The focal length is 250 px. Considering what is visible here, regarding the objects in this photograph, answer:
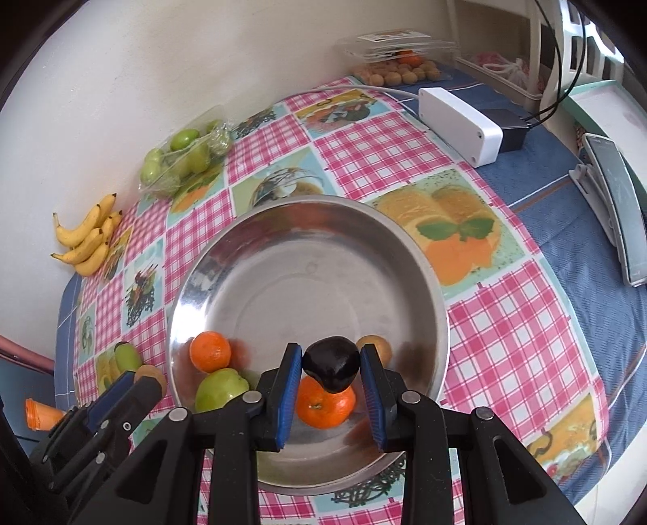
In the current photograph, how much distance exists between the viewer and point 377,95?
0.292m

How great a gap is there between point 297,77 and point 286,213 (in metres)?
0.341

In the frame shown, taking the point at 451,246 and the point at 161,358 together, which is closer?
the point at 451,246

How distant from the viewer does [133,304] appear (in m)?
0.283

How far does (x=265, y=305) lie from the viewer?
0.214m

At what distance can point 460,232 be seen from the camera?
185mm

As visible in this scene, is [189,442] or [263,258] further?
[263,258]

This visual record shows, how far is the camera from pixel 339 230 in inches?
8.02

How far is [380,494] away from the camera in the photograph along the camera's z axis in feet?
0.420

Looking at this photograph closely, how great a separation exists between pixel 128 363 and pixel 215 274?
0.528 feet

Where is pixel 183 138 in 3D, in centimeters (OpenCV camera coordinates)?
(-23.9, -24.2, 30.6)

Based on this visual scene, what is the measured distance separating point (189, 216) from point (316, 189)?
7.48 inches

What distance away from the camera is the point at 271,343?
0.199 metres

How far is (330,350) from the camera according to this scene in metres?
0.118

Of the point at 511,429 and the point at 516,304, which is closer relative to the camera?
the point at 511,429

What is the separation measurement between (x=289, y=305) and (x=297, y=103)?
35.4cm

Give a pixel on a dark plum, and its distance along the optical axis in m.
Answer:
(332, 363), 0.115 m

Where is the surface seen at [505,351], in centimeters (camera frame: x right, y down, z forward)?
(12.7, 4.8, 14.1)
